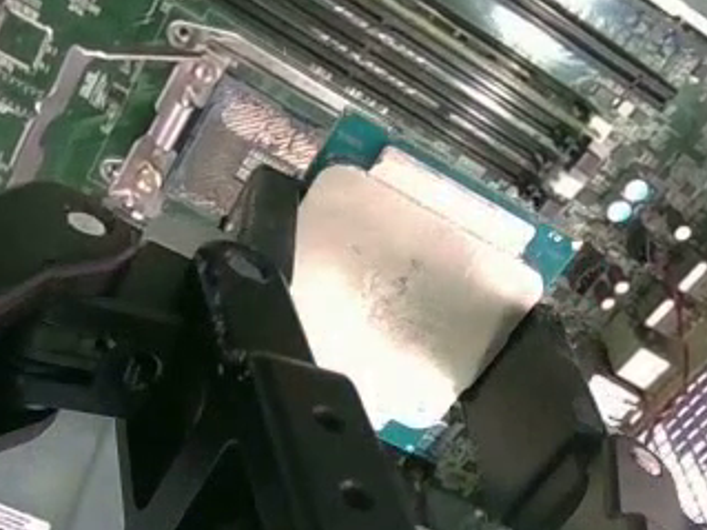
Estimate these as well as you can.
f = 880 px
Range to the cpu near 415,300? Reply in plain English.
The photo places the cpu near 415,300 at a depth of 14.6 centimetres.

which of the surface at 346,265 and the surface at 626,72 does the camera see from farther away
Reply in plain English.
Of the surface at 346,265 and the surface at 626,72, the one with the larger depth is the surface at 626,72.

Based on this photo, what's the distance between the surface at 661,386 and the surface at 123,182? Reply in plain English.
The vector from the surface at 661,386 to the surface at 123,182 has a length of 21.1 centimetres.

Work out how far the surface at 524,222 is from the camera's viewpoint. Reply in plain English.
The surface at 524,222 sits 14.3 centimetres from the camera.

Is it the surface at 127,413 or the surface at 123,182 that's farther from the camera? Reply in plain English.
As for the surface at 127,413 and the surface at 123,182, the farther away is the surface at 123,182.

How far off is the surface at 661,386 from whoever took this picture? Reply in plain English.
The distance from the camera to the surface at 661,386 is 32.4 centimetres.

